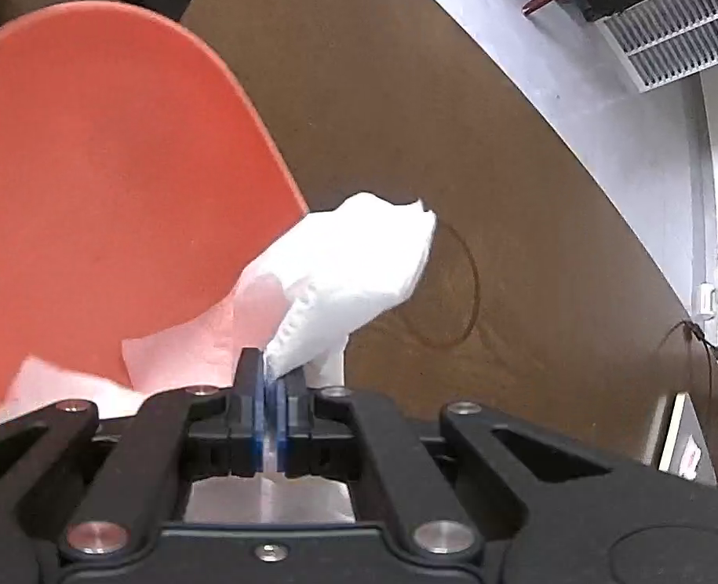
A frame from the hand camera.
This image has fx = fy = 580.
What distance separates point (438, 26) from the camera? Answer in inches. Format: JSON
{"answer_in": 15.1}
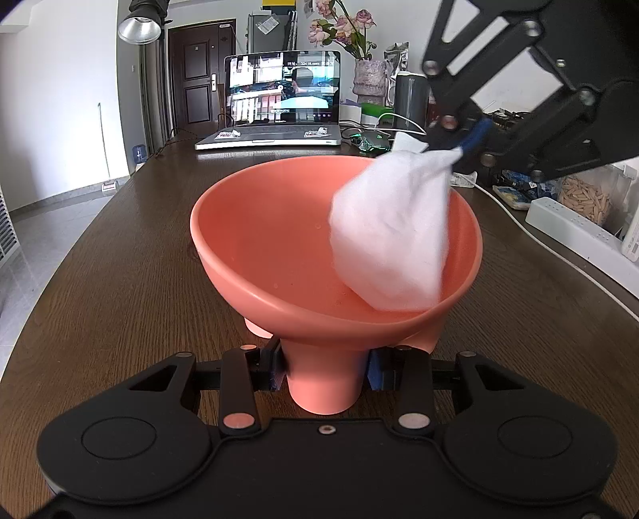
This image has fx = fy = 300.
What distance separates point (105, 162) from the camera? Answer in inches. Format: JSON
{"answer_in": 95.4}
